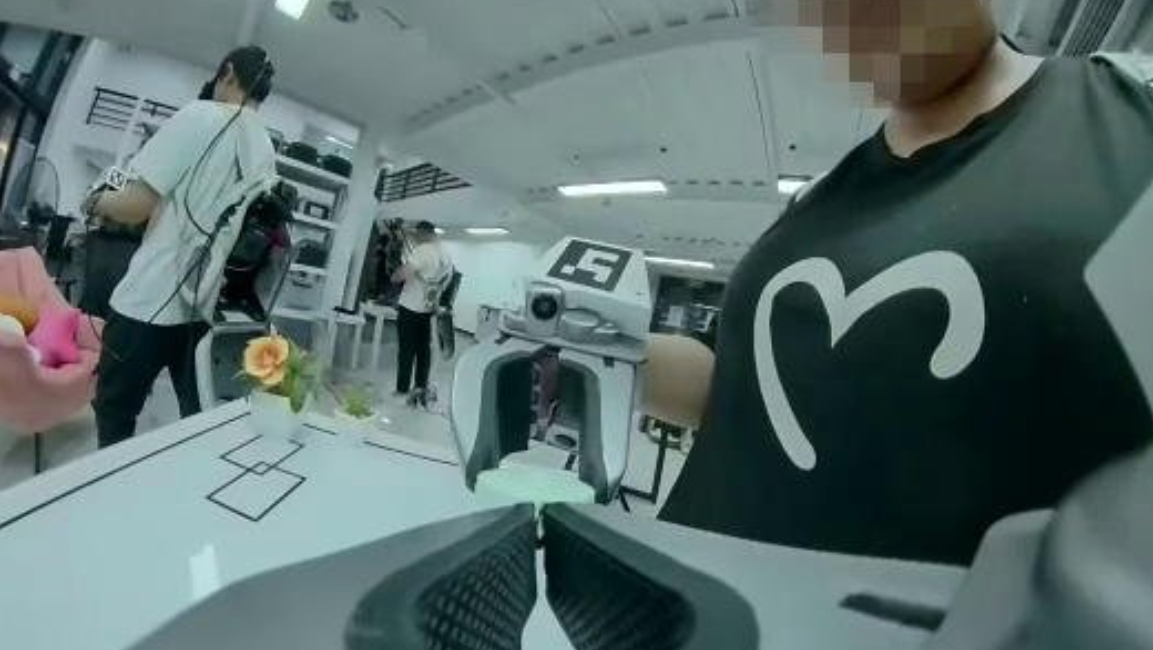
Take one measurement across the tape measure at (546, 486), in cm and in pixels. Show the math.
Actual size ~ 4.9 cm
Endpoints: (478, 479), (592, 492)
Size in pixels = sqrt((592 - 478)**2 + (492 - 479)**2) = 115 px
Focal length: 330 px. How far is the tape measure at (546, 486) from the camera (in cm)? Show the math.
Depth = focal length * actual size / size in pixels = 330 * 4.9 / 115 = 14.1 cm
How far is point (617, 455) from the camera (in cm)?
15.0
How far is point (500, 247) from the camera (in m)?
6.360
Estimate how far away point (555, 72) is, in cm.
207.5
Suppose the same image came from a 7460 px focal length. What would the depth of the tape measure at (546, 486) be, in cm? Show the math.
Depth = focal length * actual size / size in pixels = 7460 * 4.9 / 115 = 317.9 cm
